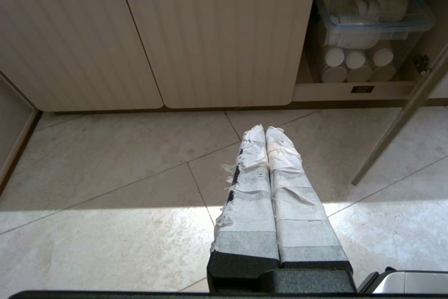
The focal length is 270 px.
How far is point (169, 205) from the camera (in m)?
0.794
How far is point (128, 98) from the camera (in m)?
0.879
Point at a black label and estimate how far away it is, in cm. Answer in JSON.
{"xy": [359, 89], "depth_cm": 90.9}
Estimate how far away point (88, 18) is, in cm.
64.0
